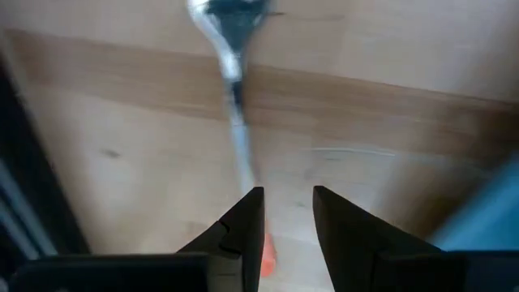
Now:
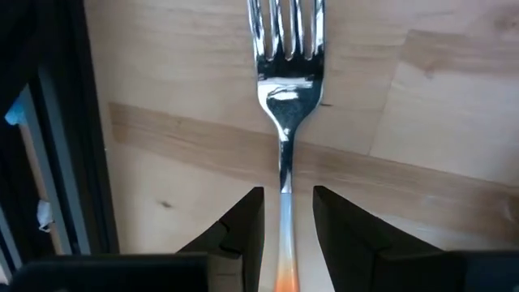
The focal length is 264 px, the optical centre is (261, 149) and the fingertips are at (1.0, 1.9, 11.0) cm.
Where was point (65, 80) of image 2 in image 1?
out of view
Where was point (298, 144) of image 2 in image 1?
[248, 68]
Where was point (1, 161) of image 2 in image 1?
out of view
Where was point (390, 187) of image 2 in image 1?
[351, 110]
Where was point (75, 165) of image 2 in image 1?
out of view
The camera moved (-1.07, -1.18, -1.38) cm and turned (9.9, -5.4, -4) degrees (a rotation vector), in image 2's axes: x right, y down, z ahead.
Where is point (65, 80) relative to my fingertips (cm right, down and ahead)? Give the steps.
Match in image 1: out of view, so can't triangulate
Depth by eye ≈ 11.9 cm
Right of the camera ≈ -9.0 cm
Down from the camera ≈ -3.1 cm
From the fingertips = (right, down, depth) − fingertips = (-9.0, -3.1, 11.9) − (1.0, 1.9, 11.0) = (-10.0, -5.0, 0.9) cm
Would closing now pinch that exact spot? no
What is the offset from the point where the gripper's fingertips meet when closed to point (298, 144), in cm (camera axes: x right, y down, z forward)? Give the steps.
Match in image 1: (248, 68)
Lens distortion: small
Corrected for the turn = (248, 68) rotated by (-9.9, 5.4, 4) degrees = (277, 116)
Disparity in y = 116 − 144 = -28 px
Pixels from centre = 116 − 149 = -33 px
Depth = (focal length × move down − pixels from centre × move ahead) / disparity = (264 × (-1.18) − (-33) × (-1.38)) / (-28) = (-311.52 − 45.54) / (-28) = -357.06 / (-28) = 12.8 cm
Right of the camera = (x − centre x) × depth / focal length = (298 − 261) × 12.8 / 264 = 1.8 cm
Down from the camera = (y − centre y) × depth / focal length = (144 − 149) × 12.8 / 264 = -0.2 cm
From the fingertips = (right, down, depth) − fingertips = (1.8, -0.2, 12.8) − (1.0, 1.9, 11.0) = (0.8, -2.1, 1.8) cm
Would closing now pinch that exact spot? no
